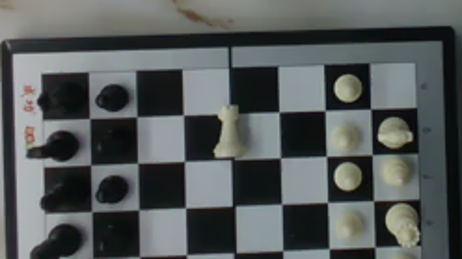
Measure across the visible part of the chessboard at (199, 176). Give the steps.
Actual size ≈ 21.2 cm
Opposite edges: (6, 182), (457, 169)
Size in the image = sqrt((457 - 6)^2 + (182 - 169)^2) = 451 px
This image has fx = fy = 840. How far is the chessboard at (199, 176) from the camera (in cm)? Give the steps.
Distance = focal length * actual size / size in the image = 840 * 21.2 / 451 = 39.5 cm
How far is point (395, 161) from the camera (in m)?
0.39
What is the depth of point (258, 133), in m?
0.40
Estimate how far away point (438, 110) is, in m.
0.40
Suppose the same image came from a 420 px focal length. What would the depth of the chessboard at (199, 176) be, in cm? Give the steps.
Distance = focal length * actual size / size in the image = 420 * 21.2 / 451 = 19.7 cm
